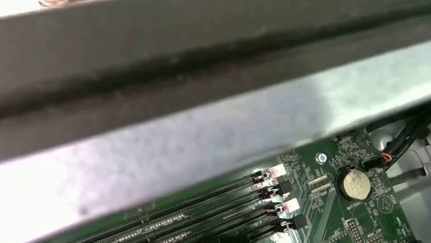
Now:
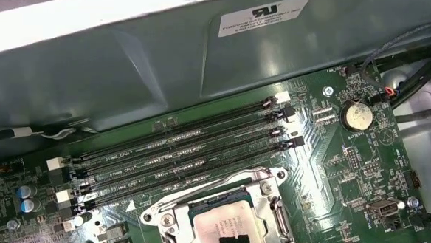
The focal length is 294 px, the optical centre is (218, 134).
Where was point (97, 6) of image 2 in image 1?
[75, 179]
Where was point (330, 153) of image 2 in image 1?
[330, 228]
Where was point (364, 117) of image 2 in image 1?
[362, 184]
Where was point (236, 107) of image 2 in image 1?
[224, 183]
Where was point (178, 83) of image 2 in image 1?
hidden
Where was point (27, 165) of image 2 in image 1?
out of view
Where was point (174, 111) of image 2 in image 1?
hidden
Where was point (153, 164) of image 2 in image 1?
out of view
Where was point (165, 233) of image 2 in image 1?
out of view
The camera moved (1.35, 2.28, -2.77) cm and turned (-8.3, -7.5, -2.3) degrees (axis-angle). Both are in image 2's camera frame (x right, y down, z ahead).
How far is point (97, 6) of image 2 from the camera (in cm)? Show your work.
In image 1: (75, 179)
Lens distortion: small
With the camera's turn undone = (75, 179) rotated by (8.3, 7.5, 2.3) degrees = (120, 130)
Disparity in y = 130 - 6 = 124 px
Pixels from centre = 130 - 134 = -4 px
Depth = (focal length · move down - pixels from centre · move ahead) / disparity = (294 · 2.28 - (-4) · (-2.77)) / 124 = (670.32 - 11.08) / 124 = 659.24 / 124 = 5.3 cm
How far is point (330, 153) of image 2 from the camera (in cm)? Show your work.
In image 1: (330, 228)
Lens distortion: small
With the camera's turn undone = (330, 228) rotated by (8.3, 7.5, 2.3) degrees = (368, 192)
Disparity in y = 192 - 153 = 39 px
Pixels from centre = 192 - 134 = 58 px
Depth = (focal length · move down - pixels from centre · move ahead) / disparity = (294 · 2.28 - 58 · (-2.77)) / 39 = (670.32 - (-160.66)) / 39 = 830.98 / 39 = 21.3 cm
